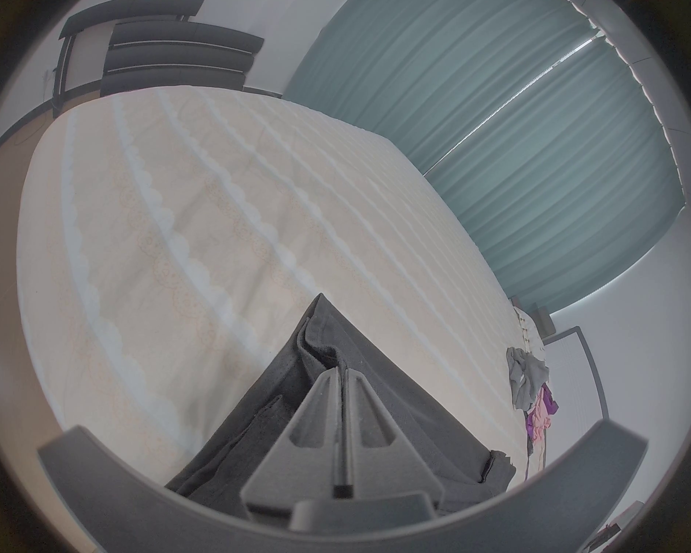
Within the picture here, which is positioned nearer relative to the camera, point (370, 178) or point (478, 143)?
point (370, 178)

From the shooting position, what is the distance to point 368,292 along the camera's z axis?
22.5cm

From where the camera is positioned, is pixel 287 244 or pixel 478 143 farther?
pixel 478 143

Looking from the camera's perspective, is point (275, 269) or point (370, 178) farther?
point (370, 178)

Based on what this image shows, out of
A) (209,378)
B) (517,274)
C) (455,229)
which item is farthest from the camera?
(517,274)

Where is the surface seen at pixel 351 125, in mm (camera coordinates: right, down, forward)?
(27, -644, 679)

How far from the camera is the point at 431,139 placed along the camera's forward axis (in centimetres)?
119.3

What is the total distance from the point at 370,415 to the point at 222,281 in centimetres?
13.4

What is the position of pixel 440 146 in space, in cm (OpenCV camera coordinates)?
(72.5, -99.6, 118.4)

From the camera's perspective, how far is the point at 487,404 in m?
0.296

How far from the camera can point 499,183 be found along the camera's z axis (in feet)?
3.573

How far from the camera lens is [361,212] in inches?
12.03

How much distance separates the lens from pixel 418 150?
1.276 meters

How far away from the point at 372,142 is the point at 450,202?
0.957 meters

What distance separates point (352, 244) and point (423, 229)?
0.303 metres

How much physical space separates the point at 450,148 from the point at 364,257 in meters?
1.518

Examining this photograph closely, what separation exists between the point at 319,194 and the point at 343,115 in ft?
5.881

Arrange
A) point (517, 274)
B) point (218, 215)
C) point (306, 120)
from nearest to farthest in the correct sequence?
point (218, 215) → point (306, 120) → point (517, 274)

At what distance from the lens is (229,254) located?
0.143 meters

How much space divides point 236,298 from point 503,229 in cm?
176.9

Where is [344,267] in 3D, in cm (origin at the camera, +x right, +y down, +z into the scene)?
(-0.2, -1.1, 22.0)

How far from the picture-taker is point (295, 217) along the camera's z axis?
20.8 centimetres

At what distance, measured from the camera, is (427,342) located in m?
0.251
